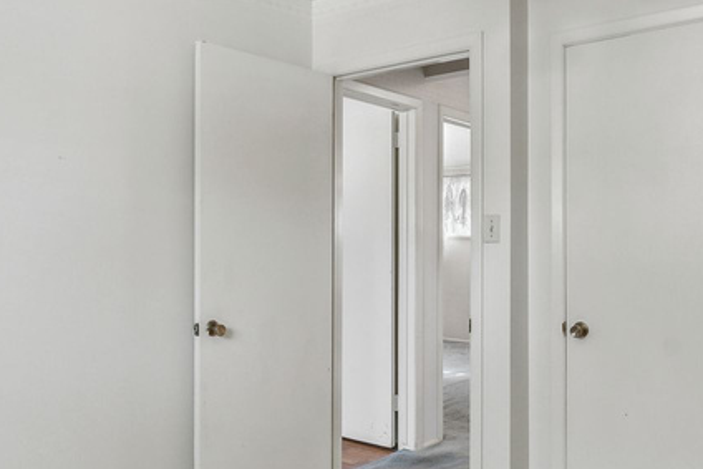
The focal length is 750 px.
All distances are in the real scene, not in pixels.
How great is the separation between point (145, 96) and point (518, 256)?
161 cm

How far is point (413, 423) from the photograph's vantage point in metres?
4.47

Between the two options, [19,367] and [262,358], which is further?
[262,358]

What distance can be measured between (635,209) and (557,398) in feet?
2.67

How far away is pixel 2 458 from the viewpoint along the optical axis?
255 centimetres

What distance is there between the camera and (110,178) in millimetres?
2869

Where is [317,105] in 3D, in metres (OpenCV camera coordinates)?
(-0.16, -0.60, 3.51)

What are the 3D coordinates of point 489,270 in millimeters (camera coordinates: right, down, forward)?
(561, 150, 3058)

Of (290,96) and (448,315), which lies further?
(448,315)

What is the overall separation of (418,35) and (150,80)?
45.3 inches

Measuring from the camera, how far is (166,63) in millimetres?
3070

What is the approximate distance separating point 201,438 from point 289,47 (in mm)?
1839

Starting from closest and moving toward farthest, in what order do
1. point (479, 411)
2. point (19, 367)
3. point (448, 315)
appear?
1. point (19, 367)
2. point (479, 411)
3. point (448, 315)

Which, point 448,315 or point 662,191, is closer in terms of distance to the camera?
point 662,191

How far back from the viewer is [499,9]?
119 inches

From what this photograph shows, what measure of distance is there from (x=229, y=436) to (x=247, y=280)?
25.7 inches

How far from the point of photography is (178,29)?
3127 mm

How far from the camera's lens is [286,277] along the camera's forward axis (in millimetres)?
3350

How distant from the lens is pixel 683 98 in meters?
2.74

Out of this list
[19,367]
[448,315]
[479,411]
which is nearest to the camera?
[19,367]

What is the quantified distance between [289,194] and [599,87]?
1.37 m

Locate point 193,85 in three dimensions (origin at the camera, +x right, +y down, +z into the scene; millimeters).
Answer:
(-664, -622, 3168)

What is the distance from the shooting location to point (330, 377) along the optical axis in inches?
142
